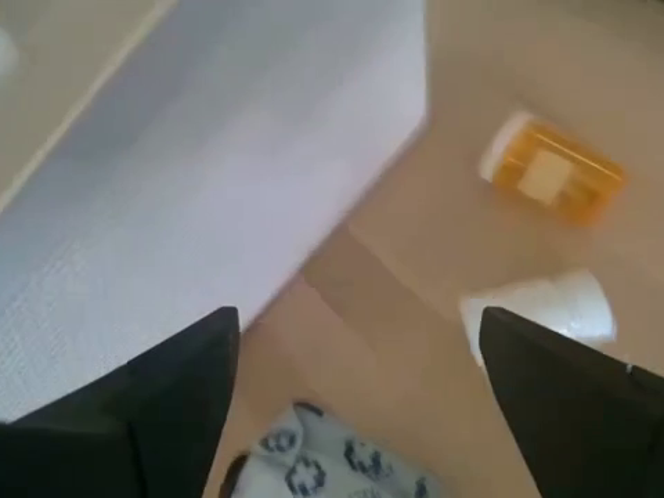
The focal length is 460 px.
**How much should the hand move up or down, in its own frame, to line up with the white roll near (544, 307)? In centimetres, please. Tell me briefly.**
You'd move 5.5 centimeters down.

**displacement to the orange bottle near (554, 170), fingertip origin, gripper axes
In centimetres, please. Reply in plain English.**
Should be 12.7 centimeters to the right, 0.6 centimeters up and 16.8 centimeters forward.

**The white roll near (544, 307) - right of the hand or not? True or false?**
True.

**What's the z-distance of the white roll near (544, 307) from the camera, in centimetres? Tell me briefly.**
Somewhere near 23.6 centimeters.

